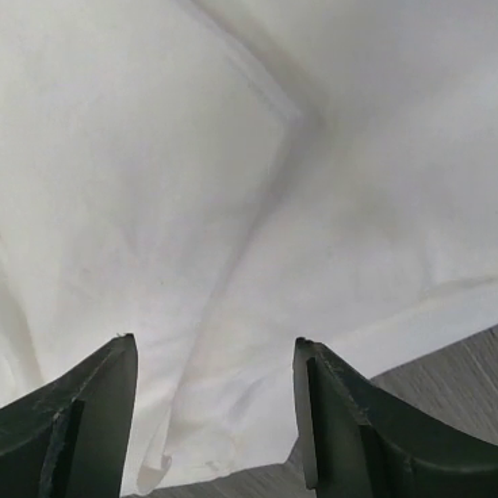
[request] How far does the TCP still need to travel forward to reach the level of the white cloth at (217,161) (centimetres)?
[reply] Around 7 cm to go.
